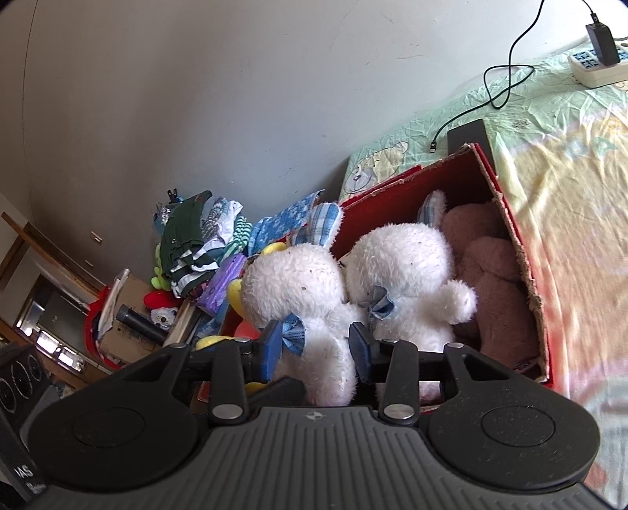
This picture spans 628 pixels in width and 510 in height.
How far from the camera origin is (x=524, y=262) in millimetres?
119

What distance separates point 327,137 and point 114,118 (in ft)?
2.331

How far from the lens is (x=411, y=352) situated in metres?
0.085

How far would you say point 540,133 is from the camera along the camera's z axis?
29.7 centimetres

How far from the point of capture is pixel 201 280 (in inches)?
28.30

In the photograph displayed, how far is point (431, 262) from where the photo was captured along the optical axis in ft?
0.522

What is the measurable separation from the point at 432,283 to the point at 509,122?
38.4cm

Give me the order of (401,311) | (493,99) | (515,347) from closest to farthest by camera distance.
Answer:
(515,347), (401,311), (493,99)

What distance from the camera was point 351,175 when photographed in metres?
0.608

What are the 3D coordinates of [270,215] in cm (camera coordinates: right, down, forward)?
(-14.5, -12.7, 92.7)

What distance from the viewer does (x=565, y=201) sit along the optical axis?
0.749 feet

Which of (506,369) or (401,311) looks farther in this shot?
(401,311)

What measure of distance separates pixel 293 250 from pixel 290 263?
0.043 ft

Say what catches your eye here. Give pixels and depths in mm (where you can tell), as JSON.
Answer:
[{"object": "pale green printed sheet", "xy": [557, 129]}, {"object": "open red cardboard box", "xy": [469, 178], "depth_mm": 212}, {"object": "brown plush toy", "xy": [495, 282], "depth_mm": 150}]

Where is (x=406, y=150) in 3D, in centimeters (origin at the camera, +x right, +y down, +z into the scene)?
(17.1, -19.9, 51.5)

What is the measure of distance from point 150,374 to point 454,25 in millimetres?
654

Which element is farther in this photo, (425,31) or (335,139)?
(335,139)

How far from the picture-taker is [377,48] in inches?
18.61
